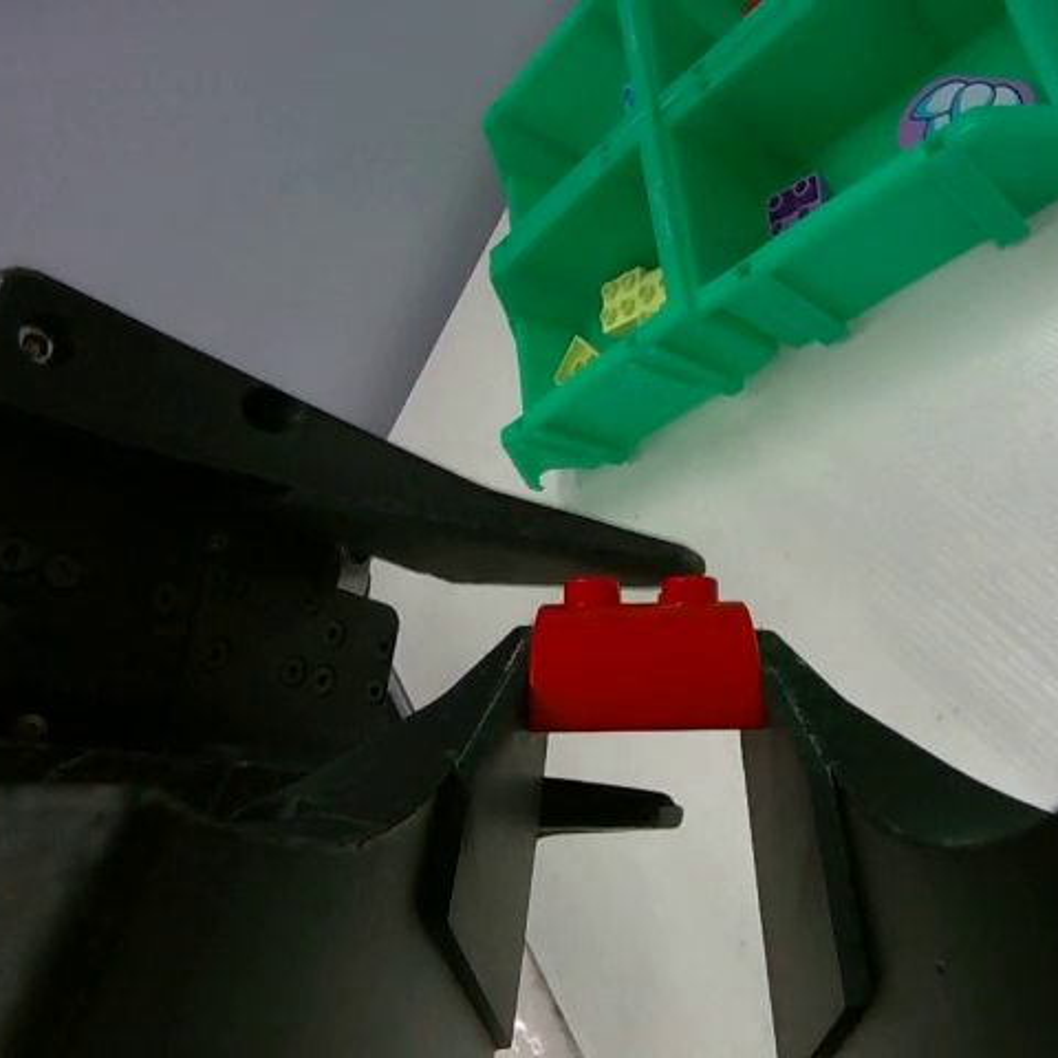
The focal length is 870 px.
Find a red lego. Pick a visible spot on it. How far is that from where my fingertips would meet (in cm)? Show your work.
Where the fingertips would meet: pixel (645, 647), depth ≈ 14.9 cm
Red lego: pixel (668, 662), depth ≈ 11.9 cm
Ahead = object depth - fingertip depth = 11.9 - 14.9 = -3.0 cm
Right of the fingertips ≈ 0.3 cm
Down from the fingertips ≈ -0.2 cm
Straight-line distance = sqrt(ahead^2 + right^2 + down^2) = sqrt((-3.0)^2 + 0.3^2 + (-0.2)^2) = 3.0 cm
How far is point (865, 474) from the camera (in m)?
0.394
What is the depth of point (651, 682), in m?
0.118
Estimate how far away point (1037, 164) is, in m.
0.327
